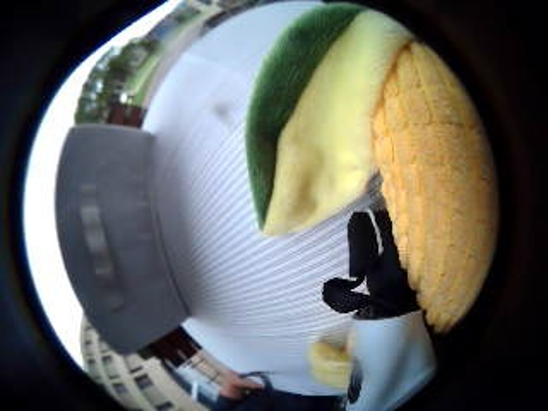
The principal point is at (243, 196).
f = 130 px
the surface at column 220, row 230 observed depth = 15.2 cm
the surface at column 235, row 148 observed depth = 12.7 cm
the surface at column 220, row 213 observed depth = 14.9 cm
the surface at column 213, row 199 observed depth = 15.3 cm
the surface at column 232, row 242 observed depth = 14.3 cm
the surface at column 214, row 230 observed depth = 15.6 cm
